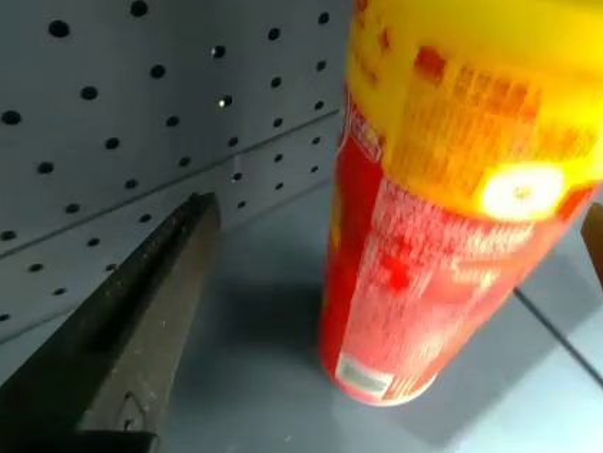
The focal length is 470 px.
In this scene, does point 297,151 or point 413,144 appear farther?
point 297,151

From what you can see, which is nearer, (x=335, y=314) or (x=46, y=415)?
(x=46, y=415)

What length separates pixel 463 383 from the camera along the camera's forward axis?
0.229 metres

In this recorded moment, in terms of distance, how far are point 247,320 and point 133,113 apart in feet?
0.374

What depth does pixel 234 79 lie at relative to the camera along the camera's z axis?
0.635ft

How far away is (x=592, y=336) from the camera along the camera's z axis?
246 mm

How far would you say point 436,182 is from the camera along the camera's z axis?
0.303 feet

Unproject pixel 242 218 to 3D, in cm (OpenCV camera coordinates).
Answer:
(-3.3, -0.4, 27.4)

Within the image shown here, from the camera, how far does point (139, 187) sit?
208mm

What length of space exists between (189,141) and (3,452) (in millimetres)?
155

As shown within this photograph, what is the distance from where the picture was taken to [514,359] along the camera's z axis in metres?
0.237

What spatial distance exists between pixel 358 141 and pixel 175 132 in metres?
0.112

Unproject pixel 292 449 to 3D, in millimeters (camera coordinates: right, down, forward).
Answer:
(-4, 99, 211)

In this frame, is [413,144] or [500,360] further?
[500,360]

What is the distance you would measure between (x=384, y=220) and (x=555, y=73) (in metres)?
0.053

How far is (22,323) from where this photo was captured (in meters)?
0.230

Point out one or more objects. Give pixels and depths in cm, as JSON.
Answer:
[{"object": "can", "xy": [406, 321], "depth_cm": 13.8}]

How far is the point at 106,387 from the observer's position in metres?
0.074
